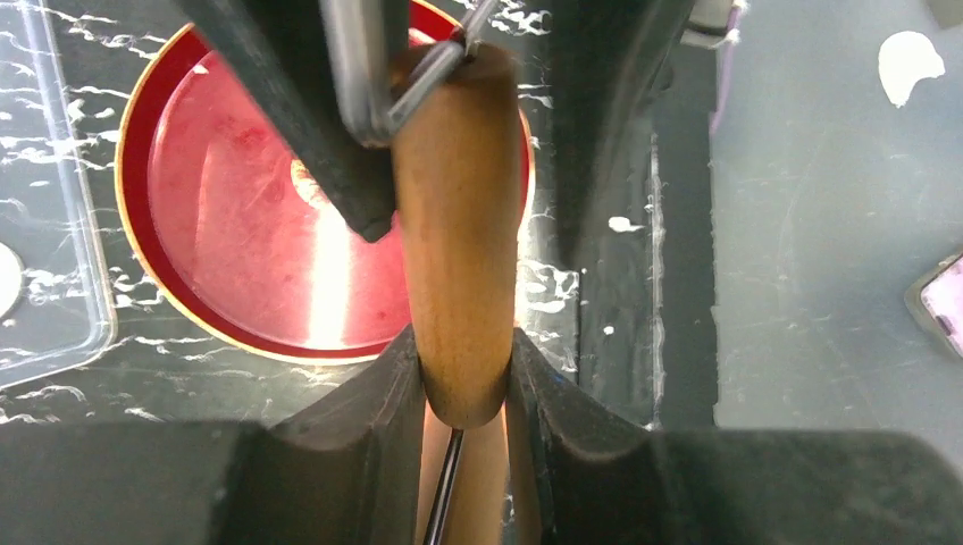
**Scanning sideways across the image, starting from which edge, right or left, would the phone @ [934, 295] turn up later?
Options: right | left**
left

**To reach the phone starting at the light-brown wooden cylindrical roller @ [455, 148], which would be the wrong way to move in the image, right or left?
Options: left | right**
left

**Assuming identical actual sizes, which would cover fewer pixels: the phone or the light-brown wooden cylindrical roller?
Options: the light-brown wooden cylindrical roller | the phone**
the phone

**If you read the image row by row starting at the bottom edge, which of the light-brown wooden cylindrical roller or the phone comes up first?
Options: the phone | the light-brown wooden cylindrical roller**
the phone

